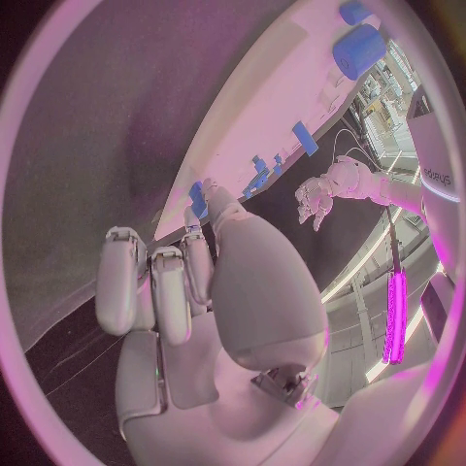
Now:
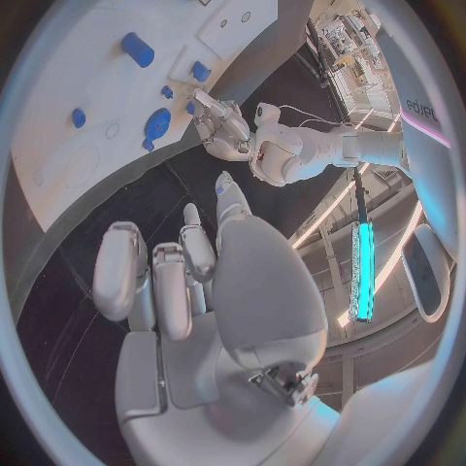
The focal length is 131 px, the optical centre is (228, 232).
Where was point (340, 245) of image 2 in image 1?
[371, 298]
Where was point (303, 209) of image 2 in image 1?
[339, 261]
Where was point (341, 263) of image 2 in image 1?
[371, 318]
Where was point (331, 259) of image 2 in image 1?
[362, 314]
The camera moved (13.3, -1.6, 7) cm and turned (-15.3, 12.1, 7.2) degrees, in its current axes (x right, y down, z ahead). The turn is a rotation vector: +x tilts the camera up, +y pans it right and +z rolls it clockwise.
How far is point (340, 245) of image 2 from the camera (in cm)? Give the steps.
Match in image 1: (371, 298)
Lens distortion: too large to triangulate
Depth by eye ≈ 226.7 cm
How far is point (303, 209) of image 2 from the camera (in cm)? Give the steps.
Match in image 1: (339, 261)
Lens distortion: too large to triangulate
Depth by eye ≈ 120.1 cm
